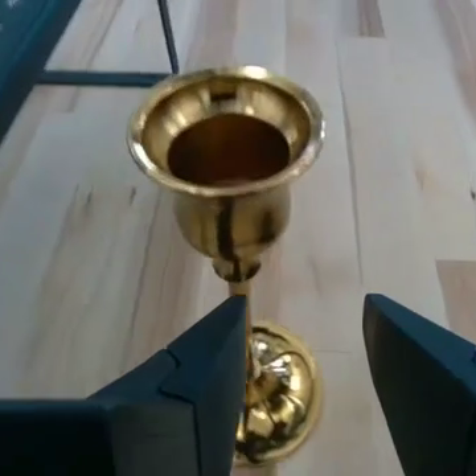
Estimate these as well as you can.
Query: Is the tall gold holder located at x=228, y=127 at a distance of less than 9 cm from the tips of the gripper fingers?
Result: Yes
